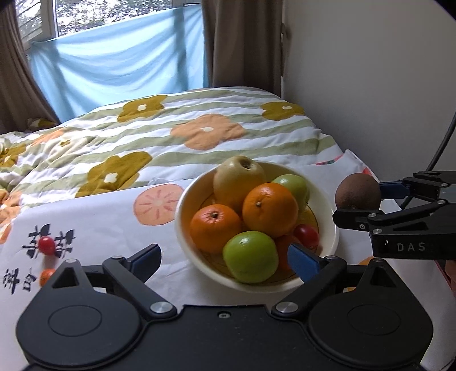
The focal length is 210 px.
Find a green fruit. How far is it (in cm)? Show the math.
Location: (250, 260)
Edges: (226, 266), (276, 249)
Size in pixels = √((276 − 226)² + (266 − 249)²) = 53 px
Real size ≈ 5.0 cm
Depth = focal length × real size / size in pixels = 210 × 5.0 / 53 = 19.8 cm
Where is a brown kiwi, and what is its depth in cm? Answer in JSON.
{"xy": [358, 194], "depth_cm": 16.8}
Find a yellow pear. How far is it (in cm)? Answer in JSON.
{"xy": [238, 178], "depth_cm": 25.2}
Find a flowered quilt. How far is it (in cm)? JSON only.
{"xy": [199, 128], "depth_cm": 82.5}
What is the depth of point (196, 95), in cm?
105.3
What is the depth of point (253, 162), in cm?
27.2
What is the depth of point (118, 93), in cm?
125.6
